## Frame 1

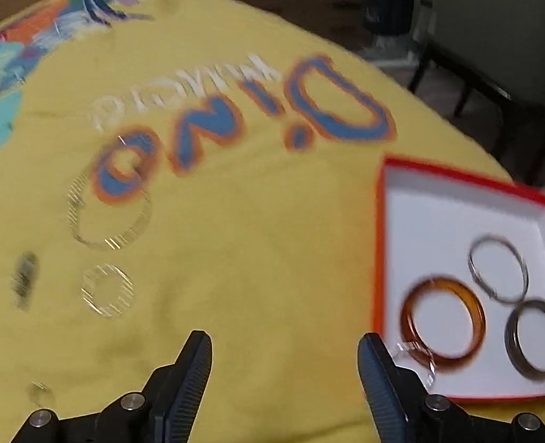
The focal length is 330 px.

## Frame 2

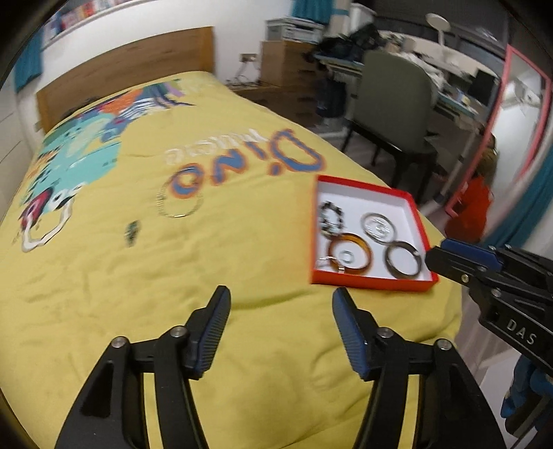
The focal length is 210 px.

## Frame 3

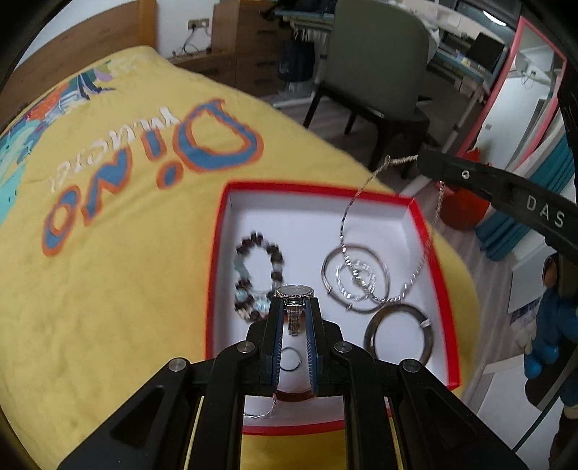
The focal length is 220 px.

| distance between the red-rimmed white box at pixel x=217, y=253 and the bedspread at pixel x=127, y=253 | 10.5 cm |
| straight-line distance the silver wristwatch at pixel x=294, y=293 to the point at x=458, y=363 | 16.5 cm |
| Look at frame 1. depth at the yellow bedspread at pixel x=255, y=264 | 24.9 cm |
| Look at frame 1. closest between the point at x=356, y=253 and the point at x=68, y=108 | The point at x=356, y=253 |
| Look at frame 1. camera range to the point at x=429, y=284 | 23.4 cm |
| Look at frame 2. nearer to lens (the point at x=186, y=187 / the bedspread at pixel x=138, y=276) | The bedspread at pixel x=138, y=276 |
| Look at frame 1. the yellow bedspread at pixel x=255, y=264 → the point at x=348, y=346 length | 9.3 cm |
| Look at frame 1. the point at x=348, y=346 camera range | 21.0 cm |
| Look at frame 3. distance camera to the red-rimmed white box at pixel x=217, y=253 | 16.6 cm |
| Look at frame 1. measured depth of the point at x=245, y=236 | 26.5 cm |
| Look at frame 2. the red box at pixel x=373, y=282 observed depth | 25.8 cm |
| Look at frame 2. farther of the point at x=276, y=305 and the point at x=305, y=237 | The point at x=305, y=237 |
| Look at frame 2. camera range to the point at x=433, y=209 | 118.5 cm |
